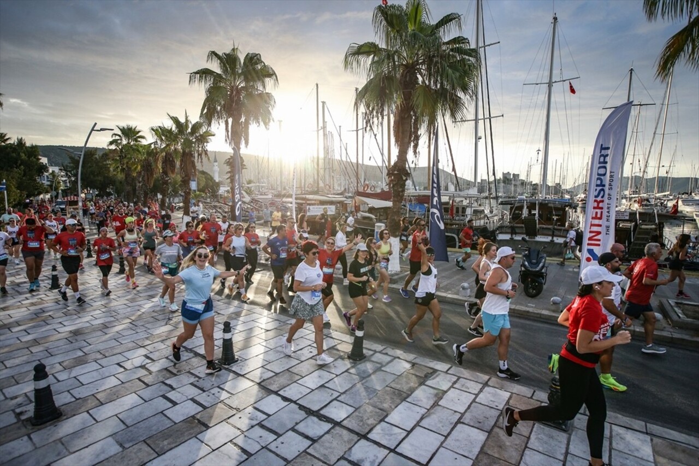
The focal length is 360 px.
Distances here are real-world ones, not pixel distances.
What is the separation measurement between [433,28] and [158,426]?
1277 cm

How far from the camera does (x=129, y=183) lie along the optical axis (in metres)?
40.7

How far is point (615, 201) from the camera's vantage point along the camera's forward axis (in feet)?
24.5

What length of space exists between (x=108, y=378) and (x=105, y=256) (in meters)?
5.18

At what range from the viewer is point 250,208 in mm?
33469

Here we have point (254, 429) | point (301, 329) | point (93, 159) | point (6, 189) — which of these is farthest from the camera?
point (93, 159)

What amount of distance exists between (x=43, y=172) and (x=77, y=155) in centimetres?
1276

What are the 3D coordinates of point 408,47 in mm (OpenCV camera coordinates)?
(1892, -5965, 11602)

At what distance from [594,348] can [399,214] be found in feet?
31.5

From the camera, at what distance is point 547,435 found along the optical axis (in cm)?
414

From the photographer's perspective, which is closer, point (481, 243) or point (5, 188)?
point (481, 243)

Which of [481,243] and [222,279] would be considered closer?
[481,243]

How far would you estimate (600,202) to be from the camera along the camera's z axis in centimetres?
757

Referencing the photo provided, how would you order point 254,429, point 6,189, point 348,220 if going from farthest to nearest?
point 6,189 > point 348,220 > point 254,429

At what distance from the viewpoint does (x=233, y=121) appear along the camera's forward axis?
66.9ft

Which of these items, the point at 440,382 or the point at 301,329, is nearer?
the point at 440,382

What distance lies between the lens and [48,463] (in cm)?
362

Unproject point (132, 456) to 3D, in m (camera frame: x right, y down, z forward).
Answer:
(-2.24, 2.31, 3.72)

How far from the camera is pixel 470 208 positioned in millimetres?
22984

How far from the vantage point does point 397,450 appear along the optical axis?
12.7ft

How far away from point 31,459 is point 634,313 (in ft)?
28.7

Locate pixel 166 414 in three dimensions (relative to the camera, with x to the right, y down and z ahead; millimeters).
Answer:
(-2270, 2253, 4461)

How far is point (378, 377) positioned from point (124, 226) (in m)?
12.0
